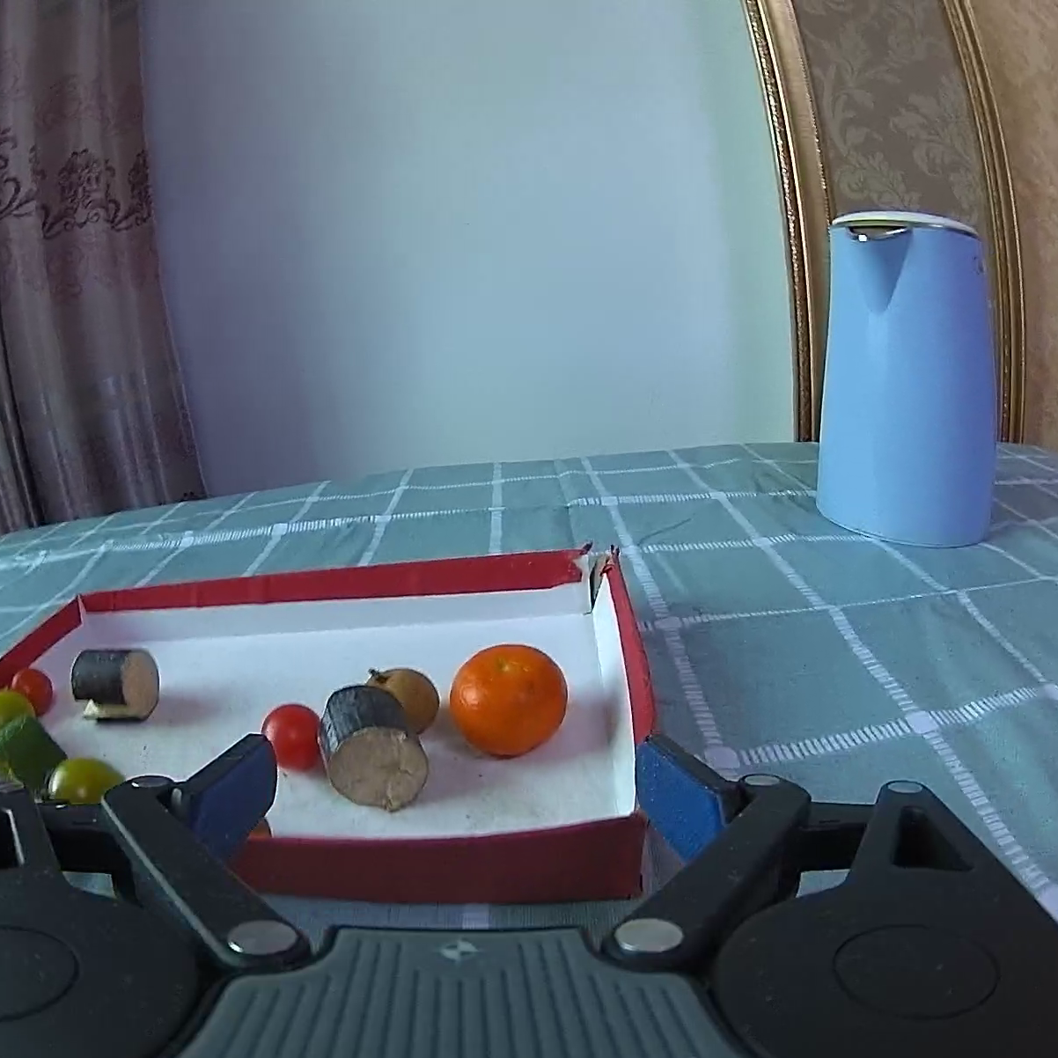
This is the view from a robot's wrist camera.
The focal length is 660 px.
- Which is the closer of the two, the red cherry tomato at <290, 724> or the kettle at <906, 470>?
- the red cherry tomato
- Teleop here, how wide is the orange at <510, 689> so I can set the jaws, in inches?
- around 1.7 inches
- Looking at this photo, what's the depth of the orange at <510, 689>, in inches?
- around 9.2 inches
